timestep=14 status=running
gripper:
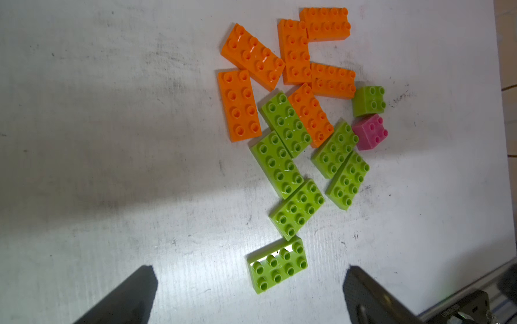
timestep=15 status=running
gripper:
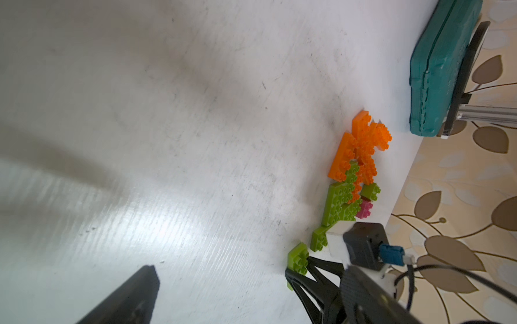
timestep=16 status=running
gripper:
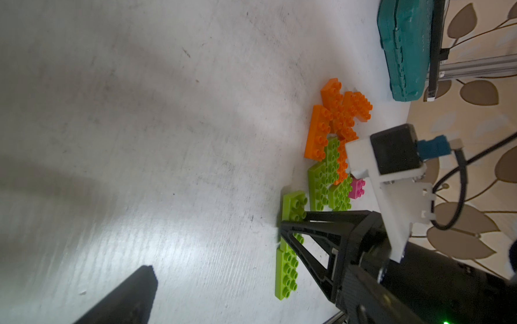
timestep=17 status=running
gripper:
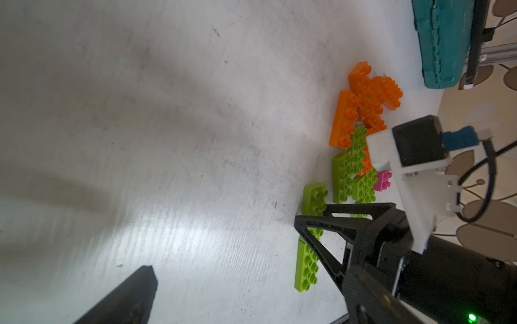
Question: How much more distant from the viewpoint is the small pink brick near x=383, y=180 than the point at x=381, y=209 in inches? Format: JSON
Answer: {"value_in": 4.4}

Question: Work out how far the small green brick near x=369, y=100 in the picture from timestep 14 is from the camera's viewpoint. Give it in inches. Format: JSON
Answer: {"value_in": 9.6}

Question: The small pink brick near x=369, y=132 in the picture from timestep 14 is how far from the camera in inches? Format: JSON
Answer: {"value_in": 9.5}

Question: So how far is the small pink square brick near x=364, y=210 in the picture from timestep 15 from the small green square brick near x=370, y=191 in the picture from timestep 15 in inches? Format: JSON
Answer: {"value_in": 1.5}

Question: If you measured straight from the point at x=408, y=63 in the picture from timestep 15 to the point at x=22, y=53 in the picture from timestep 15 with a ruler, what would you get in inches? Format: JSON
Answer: {"value_in": 20.0}

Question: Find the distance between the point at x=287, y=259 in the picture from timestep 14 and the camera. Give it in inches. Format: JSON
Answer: {"value_in": 8.0}

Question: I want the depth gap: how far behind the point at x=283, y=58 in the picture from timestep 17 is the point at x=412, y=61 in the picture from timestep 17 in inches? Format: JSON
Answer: {"value_in": 8.7}

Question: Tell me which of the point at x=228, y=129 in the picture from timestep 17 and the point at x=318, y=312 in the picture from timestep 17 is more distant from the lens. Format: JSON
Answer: {"value": "point at x=318, y=312 in the picture from timestep 17"}

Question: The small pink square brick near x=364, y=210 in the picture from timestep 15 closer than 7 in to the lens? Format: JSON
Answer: {"value": false}

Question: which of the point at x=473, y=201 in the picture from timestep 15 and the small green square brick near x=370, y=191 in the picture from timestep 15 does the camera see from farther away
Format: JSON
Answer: {"value": "point at x=473, y=201 in the picture from timestep 15"}

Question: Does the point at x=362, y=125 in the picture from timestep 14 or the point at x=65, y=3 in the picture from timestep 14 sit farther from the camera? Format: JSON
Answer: {"value": "point at x=362, y=125 in the picture from timestep 14"}

